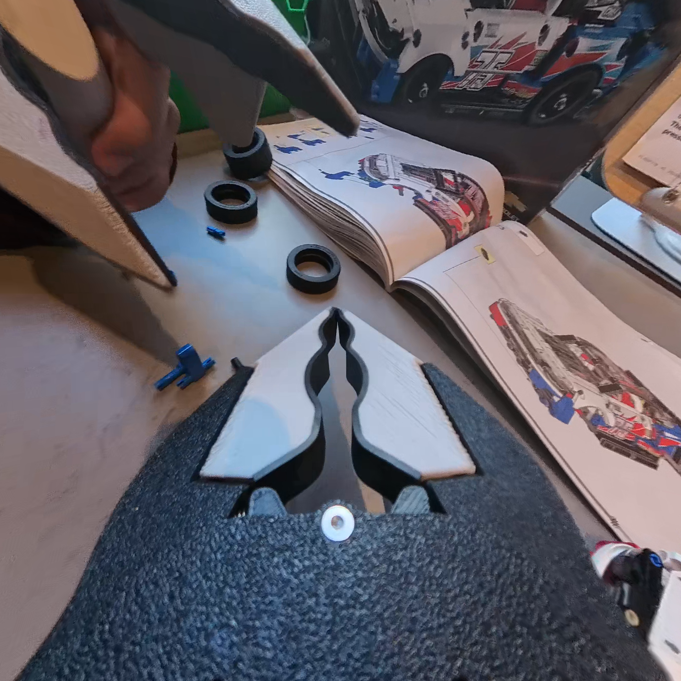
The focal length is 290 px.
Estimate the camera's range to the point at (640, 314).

~11.7 in

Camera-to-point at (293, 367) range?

~3.8 in

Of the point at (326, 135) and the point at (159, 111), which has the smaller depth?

the point at (159, 111)

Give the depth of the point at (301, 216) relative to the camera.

~10.7 in

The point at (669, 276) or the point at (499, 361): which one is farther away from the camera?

the point at (669, 276)

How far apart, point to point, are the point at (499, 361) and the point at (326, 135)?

~12.1 in

